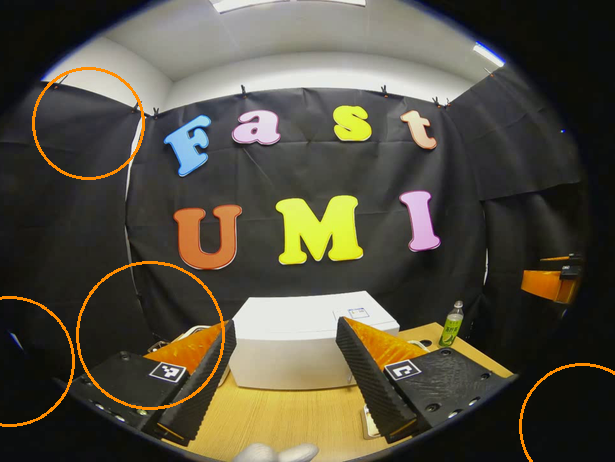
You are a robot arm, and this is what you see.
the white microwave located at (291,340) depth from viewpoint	34 centimetres
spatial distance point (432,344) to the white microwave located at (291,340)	53 centimetres
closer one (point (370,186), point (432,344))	Point (432,344)
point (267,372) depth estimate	35 centimetres
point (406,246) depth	77 centimetres
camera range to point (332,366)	36 centimetres
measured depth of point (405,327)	75 centimetres
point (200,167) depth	75 centimetres
